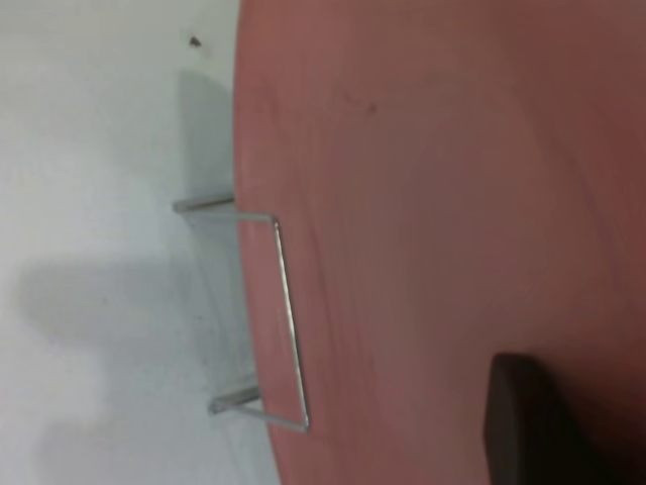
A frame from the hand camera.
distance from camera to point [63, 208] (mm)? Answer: 247 millimetres
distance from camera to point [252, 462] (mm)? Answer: 271 millimetres
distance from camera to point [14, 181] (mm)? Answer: 240 millimetres
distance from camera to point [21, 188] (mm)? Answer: 241 millimetres
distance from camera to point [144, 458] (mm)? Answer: 254 millimetres
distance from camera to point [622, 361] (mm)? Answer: 103 millimetres
